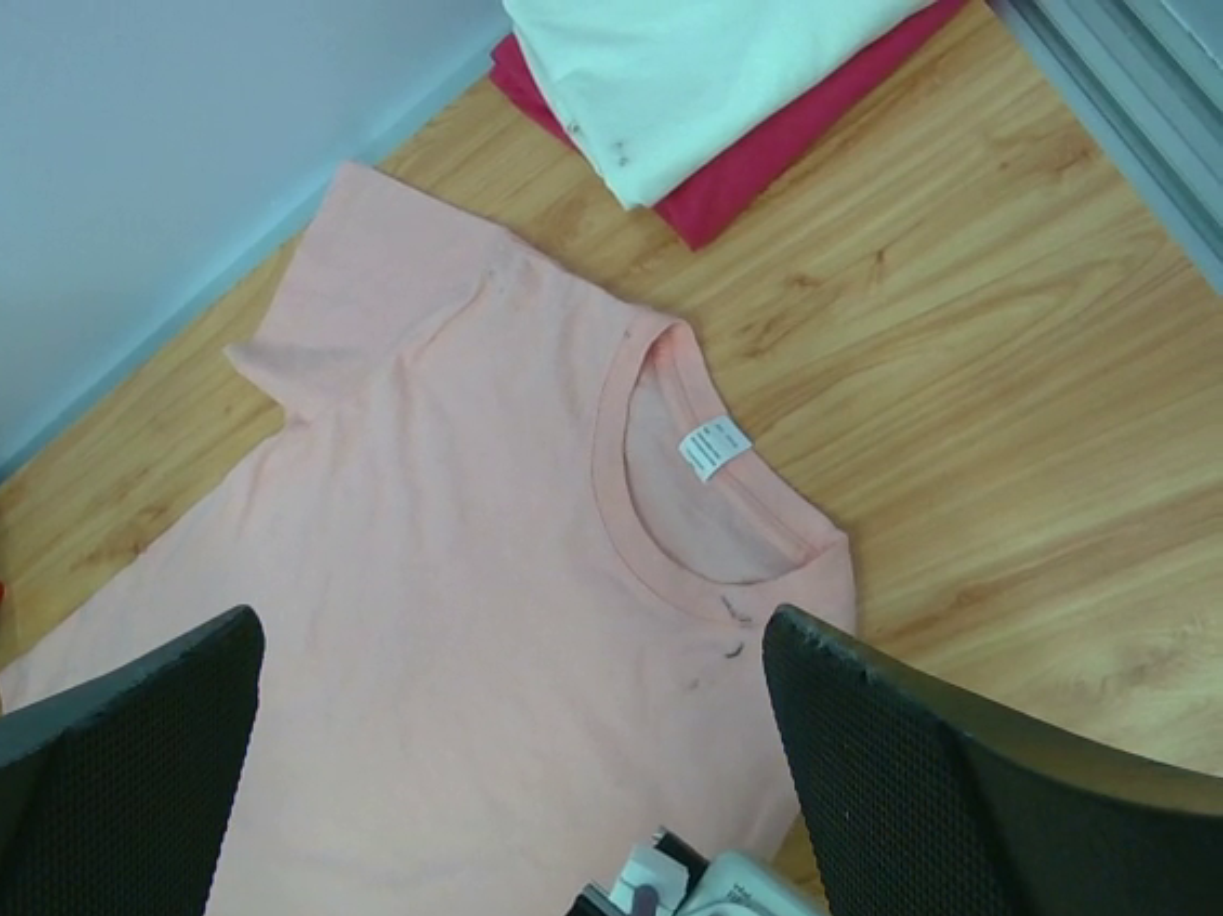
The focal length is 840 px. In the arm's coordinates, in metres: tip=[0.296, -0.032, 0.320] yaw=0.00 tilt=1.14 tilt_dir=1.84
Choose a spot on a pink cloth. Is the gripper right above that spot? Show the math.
Pink cloth: at (706, 204)
Where the gripper would land: (833, 668)
Error right in the picture ≈ -0.042 m
Error up in the picture ≈ 0.243 m
Picture right, in the arm's axes = (cos(yaw), sin(yaw)) = (cos(0.00), sin(0.00)) = (1.000, 0.000)
Picture up, in the arm's axes = (-sin(yaw), cos(yaw)) = (0.000, 1.000)
Move = error right * picture right + error up * picture up = -0.042 * (1.000, 0.000) + 0.243 * (0.000, 1.000) = (-0.042, 0.243) m
Goal = tip + move = (0.296, -0.032) + (-0.042, 0.243) = (0.254, 0.211) m
Length of the move = sqrt((-0.042)^2 + 0.243^2) = 0.247 m
Lined up (within 0.02 m)? 0.247 >= 0.02, so no
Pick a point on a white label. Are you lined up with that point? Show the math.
White label: at (715, 442)
Where the gripper would land: (833, 668)
Error right in the picture ≈ -0.051 m
Error up in the picture ≈ 0.119 m
Picture right, in the arm's axes = (cos(yaw), sin(yaw)) = (cos(0.00), sin(0.00)) = (1.000, 0.000)
Picture up, in the arm's axes = (-sin(yaw), cos(yaw)) = (0.000, 1.000)
Move = error right * picture right + error up * picture up = -0.051 * (1.000, 0.000) + 0.119 * (0.000, 1.000) = (-0.051, 0.119) m
Goal = tip + move = (0.296, -0.032) + (-0.051, 0.119) = (0.245, 0.087) m
Length of the move = sqrt((-0.051)^2 + 0.119^2) = 0.129 m
Lined up (within 0.02 m)? 0.129 >= 0.02, so no
